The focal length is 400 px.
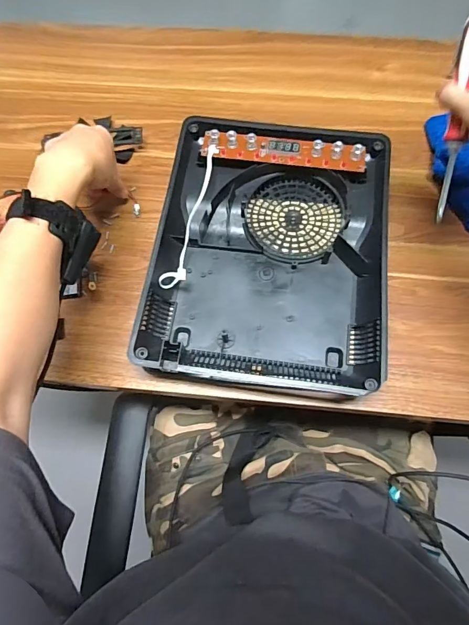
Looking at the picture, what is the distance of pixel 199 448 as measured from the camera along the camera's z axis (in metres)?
0.60

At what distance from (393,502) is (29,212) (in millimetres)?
554

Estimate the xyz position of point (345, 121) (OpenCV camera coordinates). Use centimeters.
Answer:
(16.7, -28.6, 60.5)

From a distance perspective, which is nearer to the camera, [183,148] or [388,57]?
[183,148]

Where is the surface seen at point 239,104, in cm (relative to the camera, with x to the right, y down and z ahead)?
(0.8, -31.9, 61.9)

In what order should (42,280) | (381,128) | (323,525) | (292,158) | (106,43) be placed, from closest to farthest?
(42,280) < (323,525) < (292,158) < (381,128) < (106,43)

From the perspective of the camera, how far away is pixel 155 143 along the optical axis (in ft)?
1.97

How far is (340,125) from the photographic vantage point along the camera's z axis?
607 mm

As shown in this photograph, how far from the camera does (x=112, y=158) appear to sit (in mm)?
463

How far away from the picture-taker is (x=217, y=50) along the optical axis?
0.65m

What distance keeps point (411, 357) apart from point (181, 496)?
361 millimetres

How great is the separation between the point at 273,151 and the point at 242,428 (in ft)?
1.33

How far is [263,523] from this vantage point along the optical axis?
1.561ft

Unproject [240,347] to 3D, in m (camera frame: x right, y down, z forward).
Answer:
(0.006, 0.041, 0.472)

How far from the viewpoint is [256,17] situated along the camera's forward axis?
6.903 ft

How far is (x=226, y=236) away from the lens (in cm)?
52.1

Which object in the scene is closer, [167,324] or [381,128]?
[167,324]

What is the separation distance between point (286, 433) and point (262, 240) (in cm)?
31.7

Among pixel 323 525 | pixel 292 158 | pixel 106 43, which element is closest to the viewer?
pixel 323 525

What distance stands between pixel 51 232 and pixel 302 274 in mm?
283

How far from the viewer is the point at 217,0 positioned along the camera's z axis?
2035 millimetres

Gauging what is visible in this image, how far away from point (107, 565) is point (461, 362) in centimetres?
49.2

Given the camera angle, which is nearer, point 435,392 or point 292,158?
point 435,392
